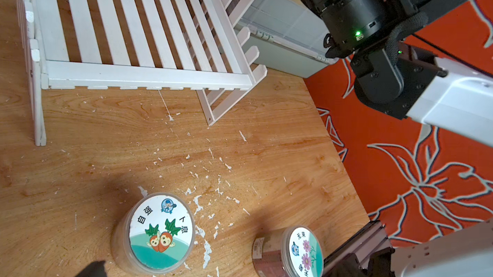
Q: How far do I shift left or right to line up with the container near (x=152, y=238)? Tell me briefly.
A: Probably 7.1cm to the left.
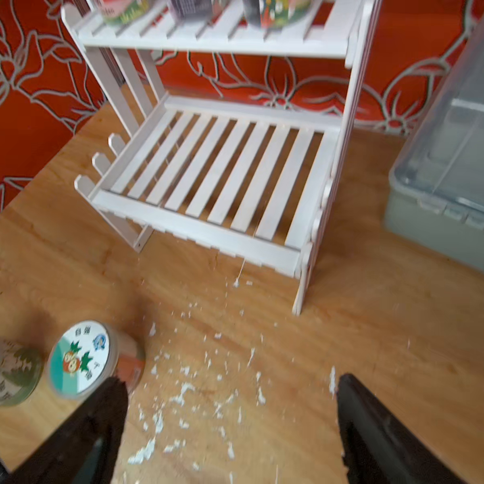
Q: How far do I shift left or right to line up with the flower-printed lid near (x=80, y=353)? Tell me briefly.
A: Probably 17.8cm to the left.
